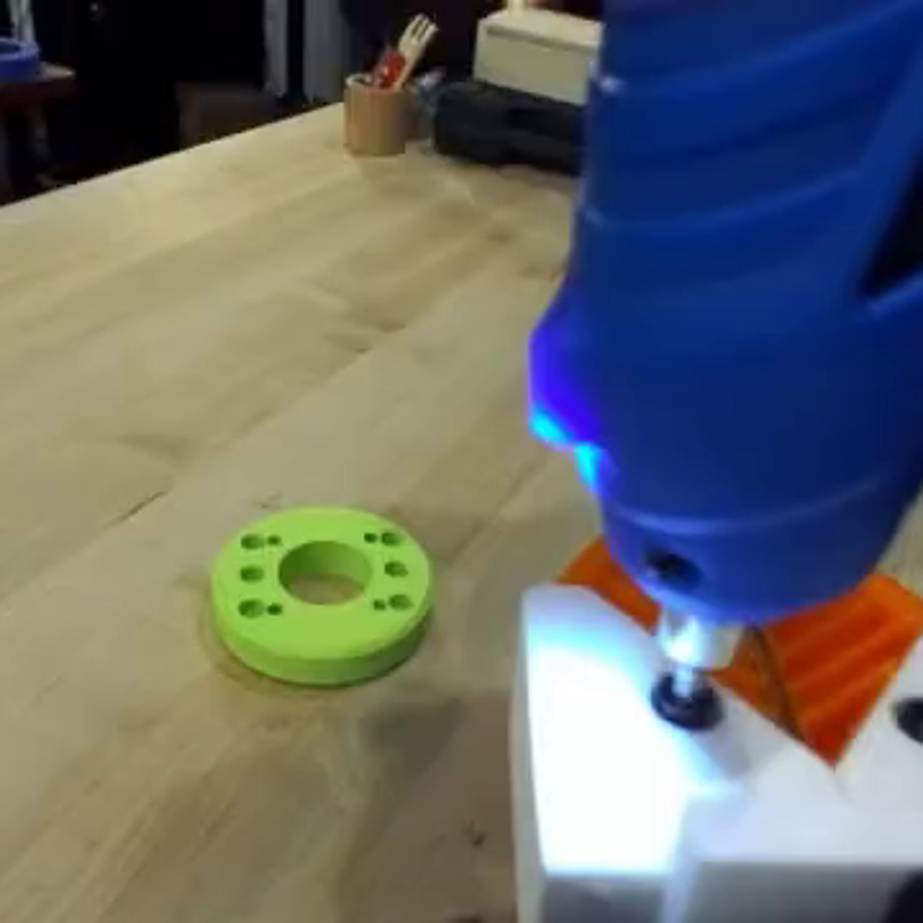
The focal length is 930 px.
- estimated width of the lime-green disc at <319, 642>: 8 cm.
